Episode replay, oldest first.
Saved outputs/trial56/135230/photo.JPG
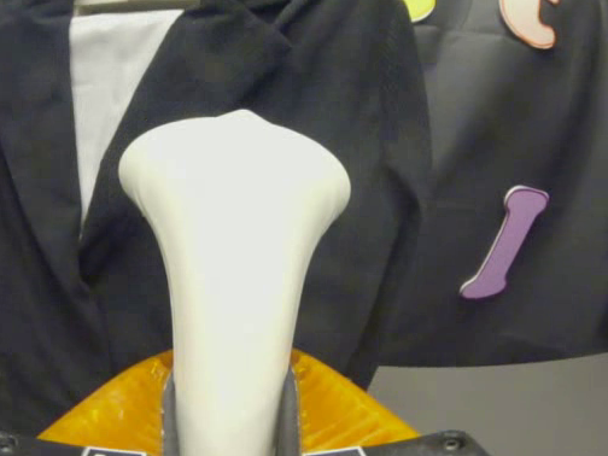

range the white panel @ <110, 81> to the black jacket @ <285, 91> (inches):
4.5
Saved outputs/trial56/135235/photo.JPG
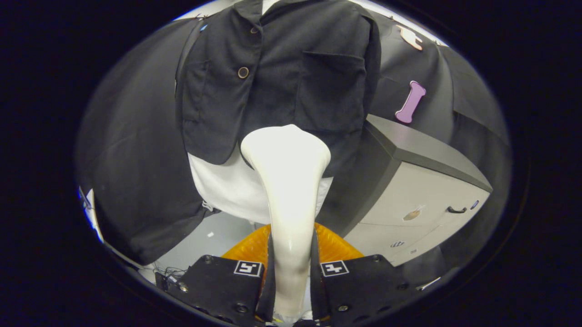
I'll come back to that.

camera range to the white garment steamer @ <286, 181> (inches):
5.0
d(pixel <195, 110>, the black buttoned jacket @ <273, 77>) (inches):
6.4
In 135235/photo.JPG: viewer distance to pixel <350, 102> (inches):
7.6
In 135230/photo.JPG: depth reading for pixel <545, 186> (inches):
29.3
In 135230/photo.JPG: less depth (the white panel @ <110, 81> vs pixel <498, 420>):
white panel @ <110, 81>
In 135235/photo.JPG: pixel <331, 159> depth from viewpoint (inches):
9.7
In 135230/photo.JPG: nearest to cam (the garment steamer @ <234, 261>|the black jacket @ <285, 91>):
garment steamer
